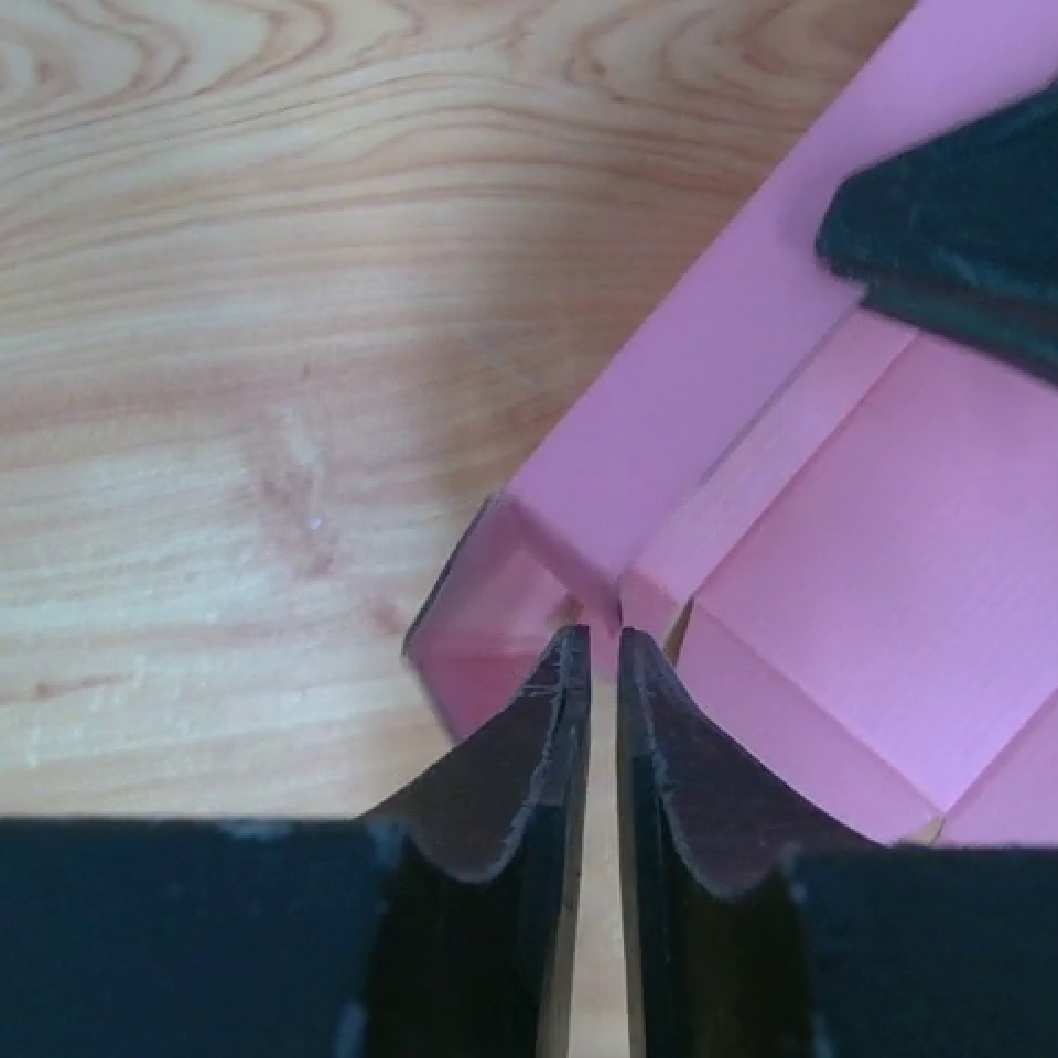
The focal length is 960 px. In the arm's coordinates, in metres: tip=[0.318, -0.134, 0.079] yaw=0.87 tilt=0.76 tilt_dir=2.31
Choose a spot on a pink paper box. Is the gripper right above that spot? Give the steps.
Pink paper box: at (953, 583)
Where the gripper would land: (565, 569)
Gap right in the picture ≈ 0.092 m
Gap up in the picture ≈ -0.004 m
Picture right, in the arm's axes = (cos(yaw), sin(yaw)) = (cos(0.87), sin(0.87)) = (0.645, 0.764)
Picture up, in the arm's axes = (-sin(yaw), cos(yaw)) = (-0.764, 0.645)
Move = gap right × picture right + gap up × picture up = 0.092 × (0.645, 0.764) + (-0.004) × (-0.764, 0.645) = (0.062, 0.068) m
New position = tip + move = (0.318, -0.134) + (0.062, 0.068) = (0.380, -0.066) m
Length of the move = √(0.062² + 0.068²) = 0.092 m
Lined up (within 0.02 m)? 0.092 ≥ 0.02, so no
